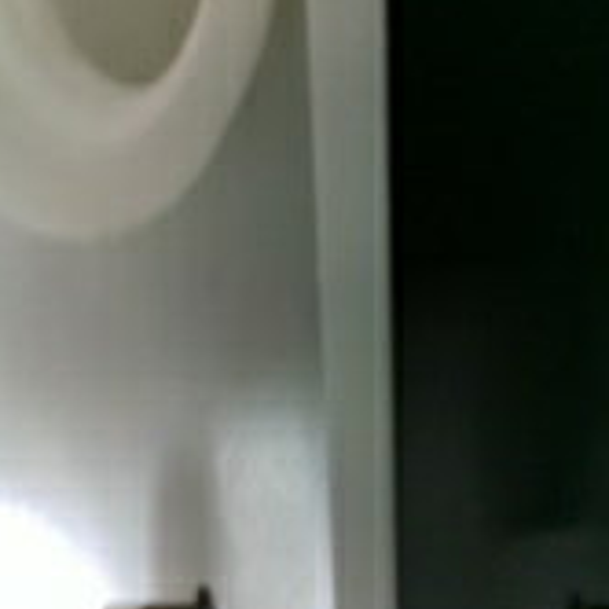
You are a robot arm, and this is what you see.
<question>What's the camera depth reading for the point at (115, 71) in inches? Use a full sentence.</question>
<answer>Measured from the camera, the point at (115, 71) is 3.7 inches away.</answer>
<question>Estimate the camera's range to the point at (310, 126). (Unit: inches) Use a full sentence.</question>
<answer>The distance from the camera to the point at (310, 126) is 3.7 inches.</answer>
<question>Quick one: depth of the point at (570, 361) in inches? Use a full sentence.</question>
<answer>The camera is separated from the point at (570, 361) by 3.9 inches.</answer>
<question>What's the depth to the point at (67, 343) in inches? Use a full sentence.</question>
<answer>The point at (67, 343) appears at a camera distance of 3.9 inches.</answer>
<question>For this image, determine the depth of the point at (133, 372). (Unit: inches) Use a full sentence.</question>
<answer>The estimated depth of the point at (133, 372) from the camera is 4.0 inches.</answer>
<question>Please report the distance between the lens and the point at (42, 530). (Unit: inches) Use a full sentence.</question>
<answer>The point at (42, 530) lies at roughly 4.2 inches from the camera.</answer>
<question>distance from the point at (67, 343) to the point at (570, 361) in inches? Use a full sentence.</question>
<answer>The distance from the point at (67, 343) to the point at (570, 361) is 3.4 inches.</answer>
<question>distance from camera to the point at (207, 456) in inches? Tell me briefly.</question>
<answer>The camera depth at the point at (207, 456) is 4.1 inches.</answer>
